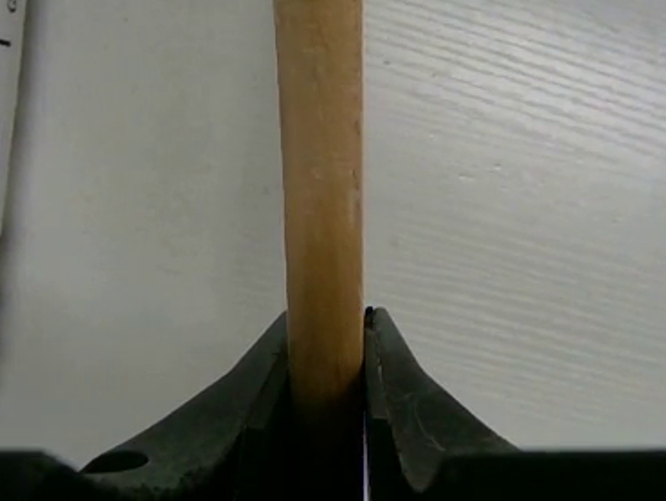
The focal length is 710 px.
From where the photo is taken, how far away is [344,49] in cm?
9.1

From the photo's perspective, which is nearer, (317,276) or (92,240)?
(317,276)

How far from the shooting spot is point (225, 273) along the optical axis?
0.260m

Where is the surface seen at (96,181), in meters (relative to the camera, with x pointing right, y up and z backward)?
(-0.086, 0.025, -0.262)

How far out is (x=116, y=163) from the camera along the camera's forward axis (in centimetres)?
26.1

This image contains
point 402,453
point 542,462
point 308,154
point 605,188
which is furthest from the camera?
point 605,188

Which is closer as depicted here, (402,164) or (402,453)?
(402,453)

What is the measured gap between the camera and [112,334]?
0.263 m

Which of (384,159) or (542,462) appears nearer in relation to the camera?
(542,462)

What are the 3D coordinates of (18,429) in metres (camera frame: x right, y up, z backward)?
(-0.115, -0.066, -0.266)

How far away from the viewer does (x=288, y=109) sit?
96mm

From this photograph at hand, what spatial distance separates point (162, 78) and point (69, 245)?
70 mm

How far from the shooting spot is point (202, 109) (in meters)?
0.258

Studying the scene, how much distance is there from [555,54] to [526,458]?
9.53 inches

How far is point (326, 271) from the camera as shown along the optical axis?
10.1cm

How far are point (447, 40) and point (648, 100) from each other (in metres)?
0.076

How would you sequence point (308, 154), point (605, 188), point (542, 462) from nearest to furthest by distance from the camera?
point (542, 462)
point (308, 154)
point (605, 188)

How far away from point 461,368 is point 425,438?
181 millimetres

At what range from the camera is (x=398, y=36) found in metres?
0.253

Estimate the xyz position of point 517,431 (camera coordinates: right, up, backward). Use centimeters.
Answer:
(6.7, -6.5, -25.7)

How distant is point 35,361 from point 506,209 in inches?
7.10

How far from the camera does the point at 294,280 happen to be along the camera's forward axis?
104mm

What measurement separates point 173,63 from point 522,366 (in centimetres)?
16.7
